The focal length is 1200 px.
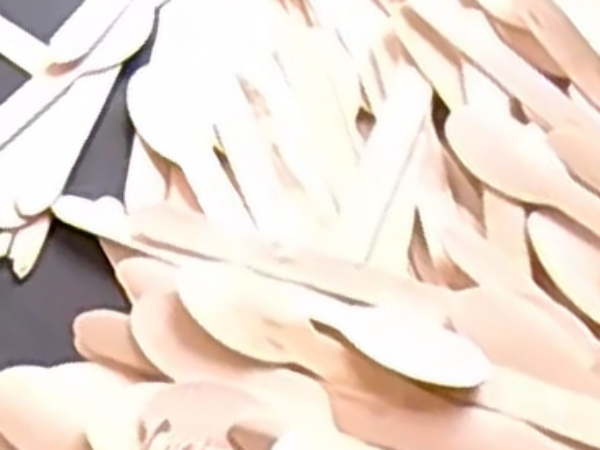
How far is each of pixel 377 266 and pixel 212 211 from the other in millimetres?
59

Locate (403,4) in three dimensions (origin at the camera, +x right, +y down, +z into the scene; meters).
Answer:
(0.040, -0.087, 0.478)

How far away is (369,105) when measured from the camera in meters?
0.458

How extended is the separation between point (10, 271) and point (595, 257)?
20.2 centimetres

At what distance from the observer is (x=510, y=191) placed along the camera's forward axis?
44.5 centimetres

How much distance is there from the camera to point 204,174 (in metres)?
0.444

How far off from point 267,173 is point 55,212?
7.9 centimetres

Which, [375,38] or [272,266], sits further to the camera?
[375,38]

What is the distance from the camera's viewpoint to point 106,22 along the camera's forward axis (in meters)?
0.478

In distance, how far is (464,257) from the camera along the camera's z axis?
43.2 cm

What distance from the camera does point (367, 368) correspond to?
1.310 ft

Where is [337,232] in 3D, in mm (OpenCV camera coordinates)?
(12, 2, 429)

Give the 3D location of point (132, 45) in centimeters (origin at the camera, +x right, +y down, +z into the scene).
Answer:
(-6.7, -7.2, 47.6)

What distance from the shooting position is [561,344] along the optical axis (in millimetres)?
416

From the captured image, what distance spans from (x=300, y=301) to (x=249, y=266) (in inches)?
0.85

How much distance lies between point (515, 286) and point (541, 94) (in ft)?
0.272

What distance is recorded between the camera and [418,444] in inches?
15.38

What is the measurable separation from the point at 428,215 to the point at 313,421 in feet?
0.305

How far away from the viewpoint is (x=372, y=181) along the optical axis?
44.2 cm
